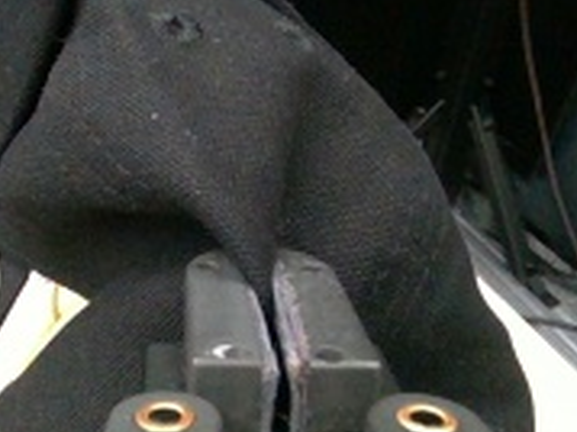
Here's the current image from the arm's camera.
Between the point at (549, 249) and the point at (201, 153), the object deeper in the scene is the point at (549, 249).
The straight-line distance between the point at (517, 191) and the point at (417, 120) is 29 centimetres.
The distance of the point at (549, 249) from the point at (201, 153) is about 163 centimetres.
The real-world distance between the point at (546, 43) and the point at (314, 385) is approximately 148 centimetres.
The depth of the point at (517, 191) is 163 centimetres.
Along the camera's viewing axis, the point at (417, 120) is 155 centimetres out.
